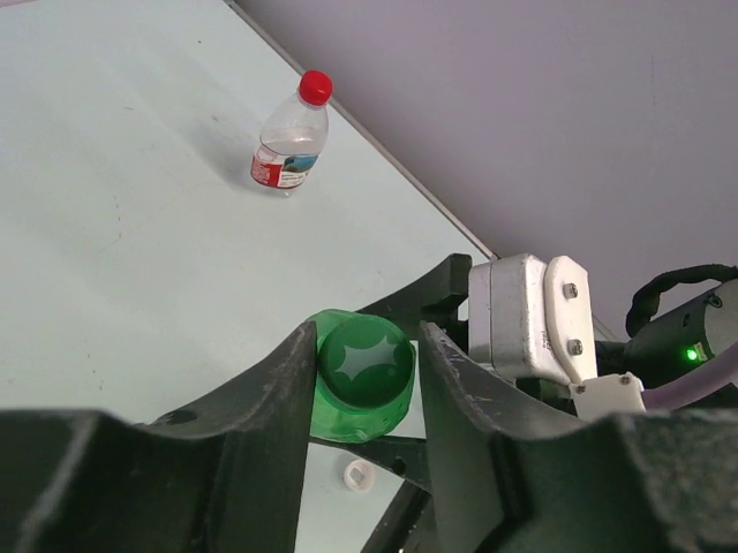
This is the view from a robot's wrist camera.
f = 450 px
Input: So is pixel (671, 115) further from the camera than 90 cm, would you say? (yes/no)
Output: no
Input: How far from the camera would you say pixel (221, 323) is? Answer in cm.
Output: 47.0
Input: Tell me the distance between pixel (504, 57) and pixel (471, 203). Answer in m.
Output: 0.227
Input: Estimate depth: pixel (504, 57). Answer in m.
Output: 0.574
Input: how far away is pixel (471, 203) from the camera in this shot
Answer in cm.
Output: 73.2
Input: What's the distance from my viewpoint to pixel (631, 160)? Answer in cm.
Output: 56.3
